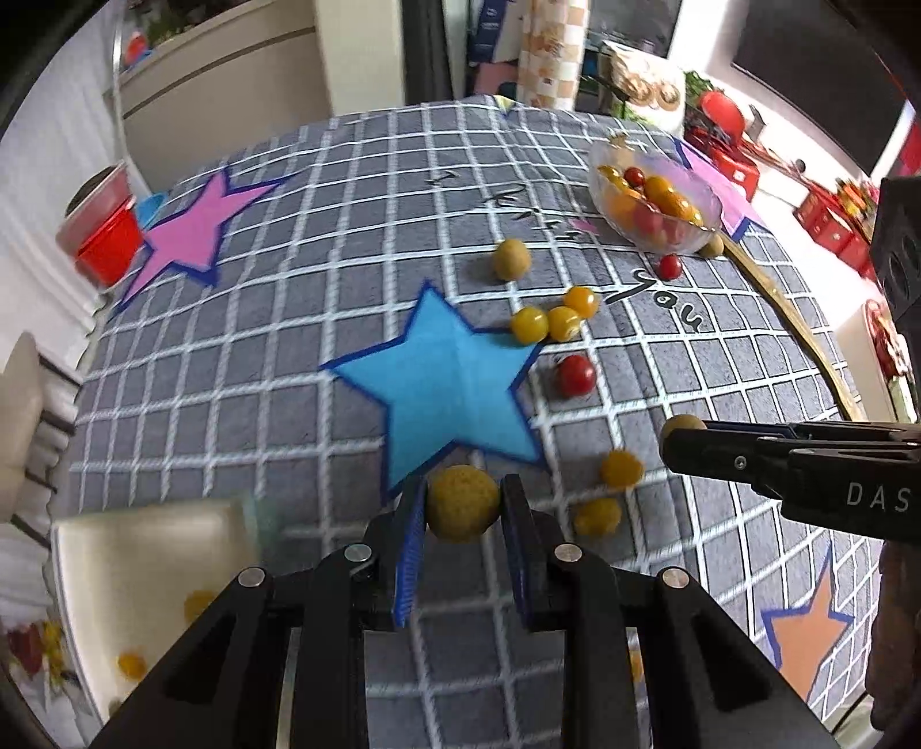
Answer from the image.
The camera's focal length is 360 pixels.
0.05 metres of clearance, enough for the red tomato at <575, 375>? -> yes
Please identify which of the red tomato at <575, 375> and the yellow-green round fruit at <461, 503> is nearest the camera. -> the yellow-green round fruit
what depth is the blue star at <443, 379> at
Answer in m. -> 0.194 metres
